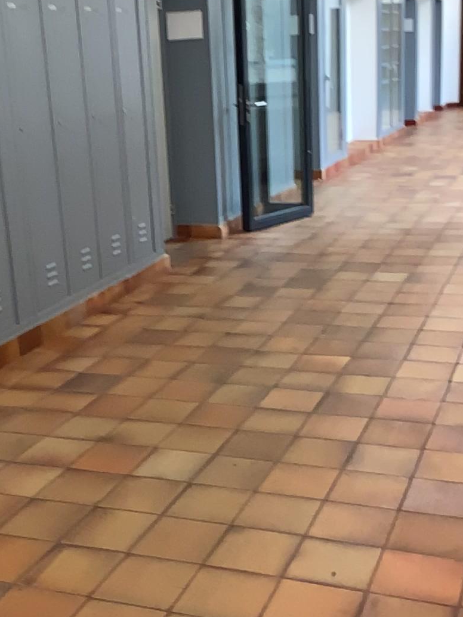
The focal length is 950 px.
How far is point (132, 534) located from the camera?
305cm

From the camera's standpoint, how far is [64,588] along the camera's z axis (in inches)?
108

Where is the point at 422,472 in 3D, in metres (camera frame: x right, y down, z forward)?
(0.68, 0.58, 3.41)

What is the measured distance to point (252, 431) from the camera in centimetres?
382

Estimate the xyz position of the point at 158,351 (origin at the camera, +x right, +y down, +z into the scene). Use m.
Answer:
(-0.37, 0.22, 4.85)

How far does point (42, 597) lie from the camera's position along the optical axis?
2.71m

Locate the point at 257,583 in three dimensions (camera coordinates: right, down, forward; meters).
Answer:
(0.07, 0.79, 2.74)

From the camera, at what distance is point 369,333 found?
493 cm

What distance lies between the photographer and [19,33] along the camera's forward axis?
4.83m

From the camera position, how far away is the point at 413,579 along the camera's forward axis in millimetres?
2738

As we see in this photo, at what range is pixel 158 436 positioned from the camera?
3807 mm

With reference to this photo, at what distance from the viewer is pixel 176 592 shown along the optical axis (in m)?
2.71
